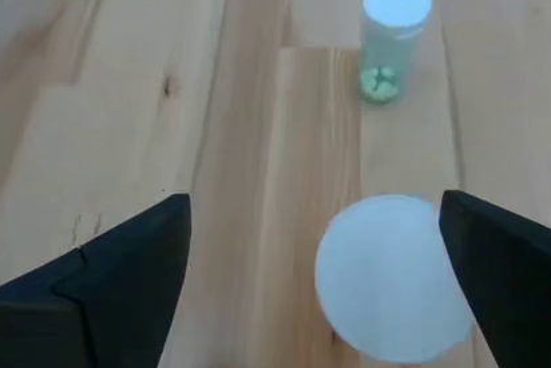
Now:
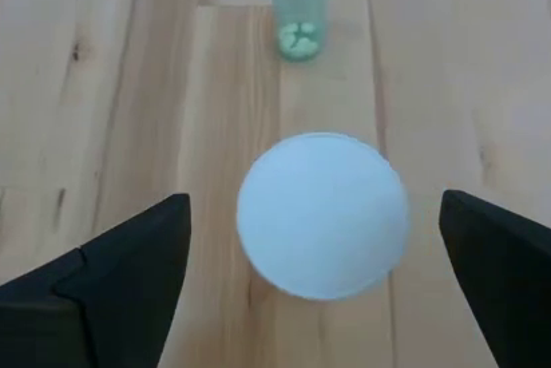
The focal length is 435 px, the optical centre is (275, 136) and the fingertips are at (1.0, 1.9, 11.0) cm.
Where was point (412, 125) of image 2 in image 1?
[491, 171]
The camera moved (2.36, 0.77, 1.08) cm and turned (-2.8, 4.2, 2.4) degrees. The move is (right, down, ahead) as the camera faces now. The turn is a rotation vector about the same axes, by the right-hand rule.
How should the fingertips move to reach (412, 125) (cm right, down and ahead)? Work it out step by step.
Match in image 1: (491, 171)
Lens distortion: small
Without the rotation = (491, 171) rotated by (2.8, -4.2, -2.4) degrees = (453, 141)
Parallax in x = 453 - 412 = 41 px
Pixels from centre = 453 - 275 = 178 px
Depth = (focal length * move right - pixels from centre * move ahead) / parallax = (435 * 2.36 - 178 * 1.08) / 41 = (1026.6 - 192.24) / 41 = 834.36 / 41 = 20.4 cm
Right of the camera = (x - centre x) * depth / focal length = (412 - 275) * 20.4 / 435 = 6.4 cm
Down from the camera = (y - centre y) * depth / focal length = (125 - 136) * 20.4 / 435 = -0.5 cm
Offset = (right, down, depth) - fingertips = (6.4, -0.5, 20.4) - (1.0, 1.9, 11.0) = (5.4, -2.4, 9.4) cm
Is that point where the fingertips would close? no
